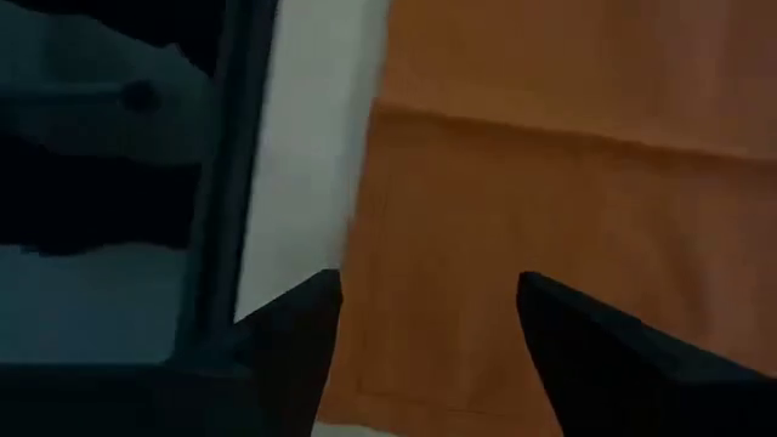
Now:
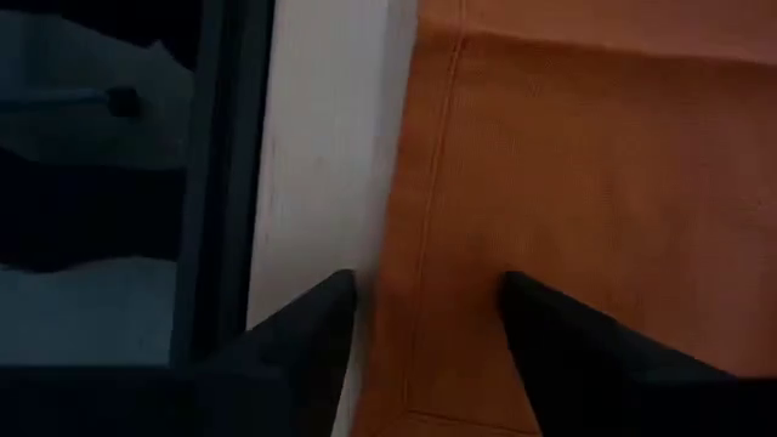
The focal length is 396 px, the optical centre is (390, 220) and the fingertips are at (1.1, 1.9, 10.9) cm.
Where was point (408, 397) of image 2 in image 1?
[360, 385]
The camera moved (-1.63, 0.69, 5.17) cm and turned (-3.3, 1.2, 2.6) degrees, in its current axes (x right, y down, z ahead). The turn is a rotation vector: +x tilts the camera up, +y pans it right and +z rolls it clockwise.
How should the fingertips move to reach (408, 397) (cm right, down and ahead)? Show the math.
In image 1: (360, 385)
Lens distortion: small
Without the rotation = (360, 385) rotated by (3.3, -1.2, -2.6) degrees = (359, 360)
Disparity in x = 359 - 408 = -49 px
Pixels from centre = 359 - 390 = -31 px
Depth = (focal length * move right - pixels from centre * move ahead) / disparity = (396 * (-1.63) - (-31) * 5.17) / (-49) = (-645.48 - (-160.27)) / (-49) = -485.21 / (-49) = 9.9 cm
Right of the camera = (x - centre x) * depth / focal length = (408 - 390) * 9.9 / 396 = 0.5 cm
Down from the camera = (y - centre y) * depth / focal length = (397 - 220) * 9.9 / 396 = 4.4 cm
Offset = (right, down, depth) - fingertips = (0.5, 4.4, 9.9) - (1.1, 1.9, 10.9) = (-0.6, 2.5, -1.0) cm
Between the fingers? no
